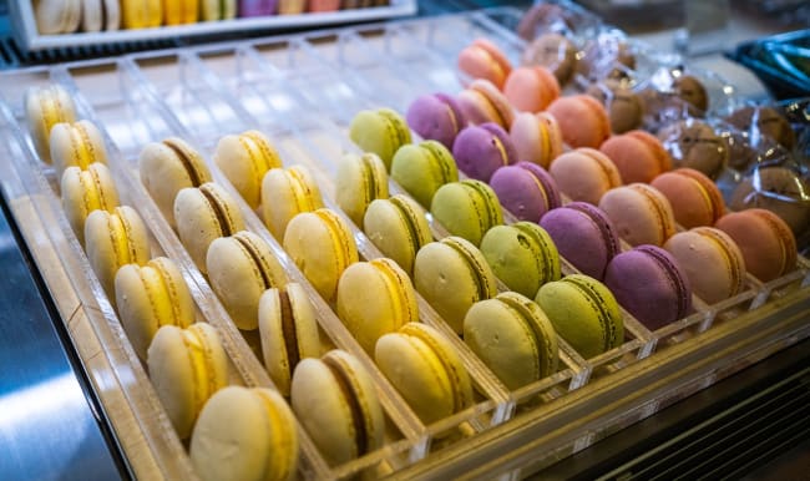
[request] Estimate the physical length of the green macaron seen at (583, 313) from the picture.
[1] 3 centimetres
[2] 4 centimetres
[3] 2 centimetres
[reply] 2
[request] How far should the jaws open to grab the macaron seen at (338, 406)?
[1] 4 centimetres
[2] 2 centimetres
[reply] 1
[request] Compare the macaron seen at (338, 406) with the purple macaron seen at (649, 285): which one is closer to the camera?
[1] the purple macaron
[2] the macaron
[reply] 2
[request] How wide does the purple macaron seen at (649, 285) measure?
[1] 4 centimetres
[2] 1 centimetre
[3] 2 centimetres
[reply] 1
